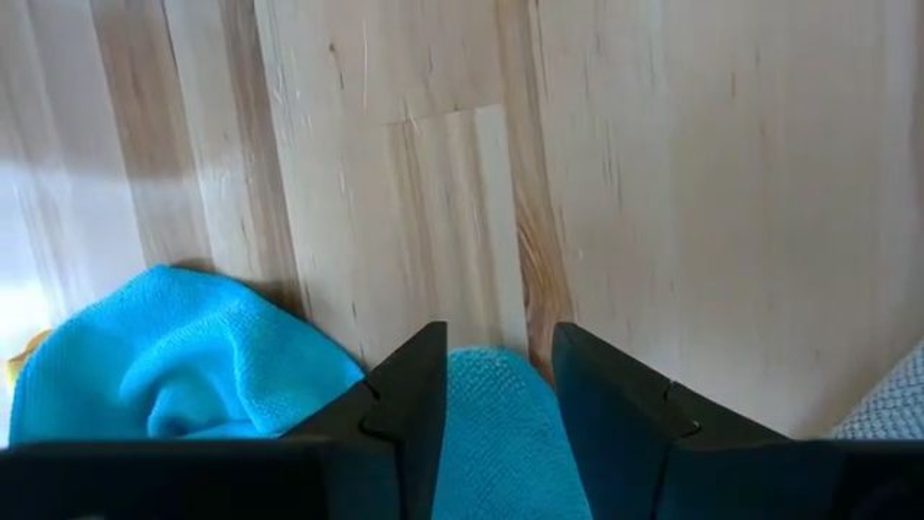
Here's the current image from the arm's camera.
I need the distance between the fingertips and the light blue towel at (172, 360). Answer in centimeters. Reply in plain English.
=> The gap is 16.3 cm.
